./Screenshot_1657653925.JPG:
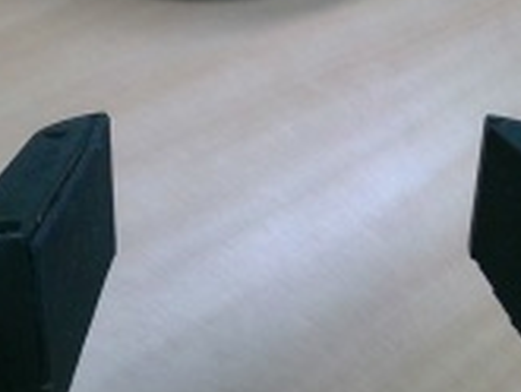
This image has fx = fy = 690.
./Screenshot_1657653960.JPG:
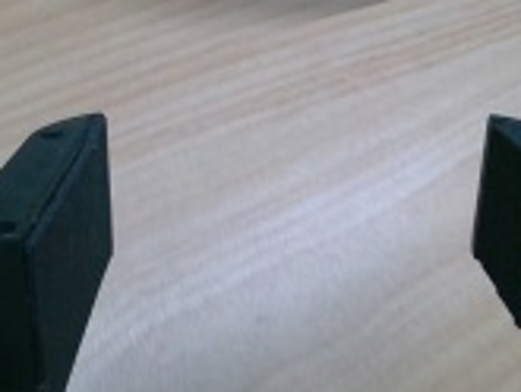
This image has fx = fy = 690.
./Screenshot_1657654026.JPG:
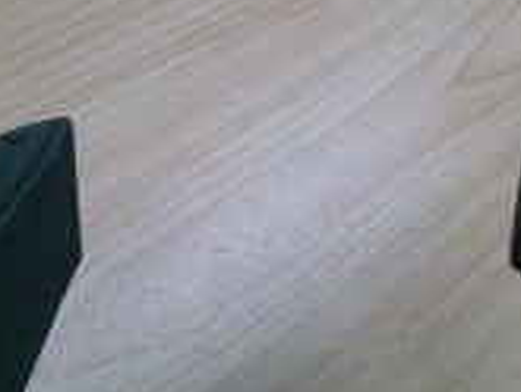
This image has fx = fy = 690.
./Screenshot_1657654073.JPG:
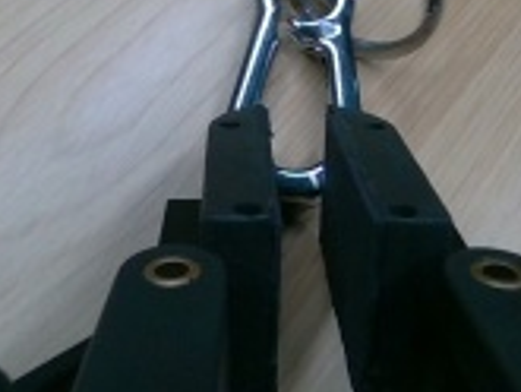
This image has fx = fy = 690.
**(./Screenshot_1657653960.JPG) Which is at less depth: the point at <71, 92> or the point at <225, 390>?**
point at <225, 390>

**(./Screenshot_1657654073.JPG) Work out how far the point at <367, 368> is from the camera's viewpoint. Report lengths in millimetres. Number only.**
74

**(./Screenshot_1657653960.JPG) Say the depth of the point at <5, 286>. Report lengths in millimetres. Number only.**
71

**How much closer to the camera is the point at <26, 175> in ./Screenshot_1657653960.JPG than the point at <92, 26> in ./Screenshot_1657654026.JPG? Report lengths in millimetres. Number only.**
106

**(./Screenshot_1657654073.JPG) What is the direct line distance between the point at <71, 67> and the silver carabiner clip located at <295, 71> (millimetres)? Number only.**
40

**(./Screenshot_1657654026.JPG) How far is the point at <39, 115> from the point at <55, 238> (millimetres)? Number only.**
88

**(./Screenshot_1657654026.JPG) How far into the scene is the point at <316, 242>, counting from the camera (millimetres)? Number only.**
155

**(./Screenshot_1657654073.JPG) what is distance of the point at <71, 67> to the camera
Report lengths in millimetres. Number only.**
119

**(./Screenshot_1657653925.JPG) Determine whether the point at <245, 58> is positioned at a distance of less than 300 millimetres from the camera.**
Yes

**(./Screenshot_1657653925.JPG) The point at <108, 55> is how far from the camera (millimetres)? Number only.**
202

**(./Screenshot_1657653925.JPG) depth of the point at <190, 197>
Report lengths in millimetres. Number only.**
176

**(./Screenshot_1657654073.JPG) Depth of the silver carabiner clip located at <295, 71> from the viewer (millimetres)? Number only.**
117

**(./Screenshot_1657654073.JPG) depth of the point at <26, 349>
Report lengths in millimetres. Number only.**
100

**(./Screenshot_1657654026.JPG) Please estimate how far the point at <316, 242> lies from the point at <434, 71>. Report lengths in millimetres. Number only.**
66

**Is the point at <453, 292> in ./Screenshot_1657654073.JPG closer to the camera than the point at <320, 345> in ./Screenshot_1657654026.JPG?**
Yes

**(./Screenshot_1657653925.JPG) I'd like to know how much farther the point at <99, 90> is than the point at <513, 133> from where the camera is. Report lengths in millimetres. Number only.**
98

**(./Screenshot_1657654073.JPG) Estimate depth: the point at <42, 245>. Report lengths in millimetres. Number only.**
106

